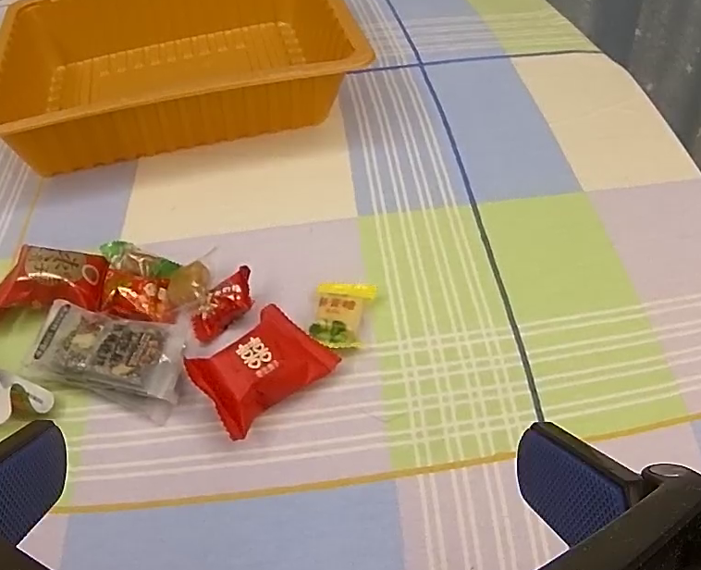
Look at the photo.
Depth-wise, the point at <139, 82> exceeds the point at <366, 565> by 256 millimeters.
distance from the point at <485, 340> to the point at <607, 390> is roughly 68 millimeters
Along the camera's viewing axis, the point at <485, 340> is 349 millimeters out.
